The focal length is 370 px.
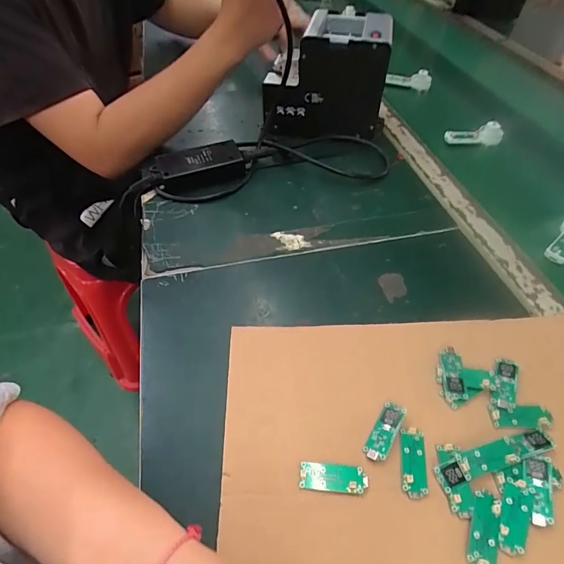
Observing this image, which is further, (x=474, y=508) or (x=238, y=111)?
(x=238, y=111)

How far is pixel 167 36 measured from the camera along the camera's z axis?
89.2 centimetres

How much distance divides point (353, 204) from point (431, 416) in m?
0.29

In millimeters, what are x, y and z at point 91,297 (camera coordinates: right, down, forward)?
(-474, 41, 934)

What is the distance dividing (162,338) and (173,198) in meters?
0.19

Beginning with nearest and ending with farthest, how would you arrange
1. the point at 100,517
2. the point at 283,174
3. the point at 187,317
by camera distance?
the point at 100,517 → the point at 187,317 → the point at 283,174

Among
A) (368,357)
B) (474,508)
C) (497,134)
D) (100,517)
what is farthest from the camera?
(497,134)

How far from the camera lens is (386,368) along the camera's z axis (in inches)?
13.66

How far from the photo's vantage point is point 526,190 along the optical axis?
1033 mm

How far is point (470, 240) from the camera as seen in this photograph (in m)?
0.47

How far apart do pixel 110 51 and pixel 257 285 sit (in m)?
0.56

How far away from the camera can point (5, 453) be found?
0.26 m

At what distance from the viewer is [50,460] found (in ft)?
0.86

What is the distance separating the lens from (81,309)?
3.453ft

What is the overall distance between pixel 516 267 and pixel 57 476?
49.3 centimetres

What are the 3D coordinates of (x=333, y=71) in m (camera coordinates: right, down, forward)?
(0.074, -0.299, 0.544)

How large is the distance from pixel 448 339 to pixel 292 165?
1.125 ft

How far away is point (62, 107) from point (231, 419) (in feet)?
1.57

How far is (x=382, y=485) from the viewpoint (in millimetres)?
278

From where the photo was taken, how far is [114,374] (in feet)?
3.58

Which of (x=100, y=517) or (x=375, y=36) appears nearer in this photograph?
(x=100, y=517)

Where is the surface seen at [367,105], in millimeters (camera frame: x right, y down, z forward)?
(129, -264, 570)

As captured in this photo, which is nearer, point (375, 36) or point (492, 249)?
point (492, 249)
